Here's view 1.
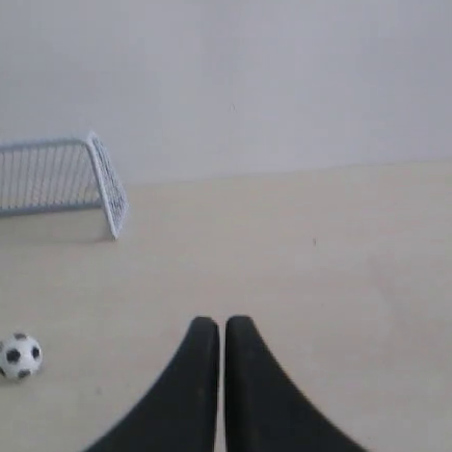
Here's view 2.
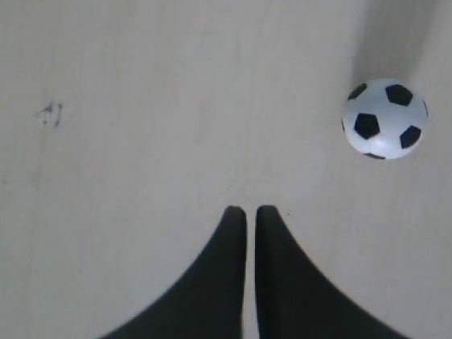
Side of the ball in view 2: right.
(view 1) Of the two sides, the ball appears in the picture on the left.
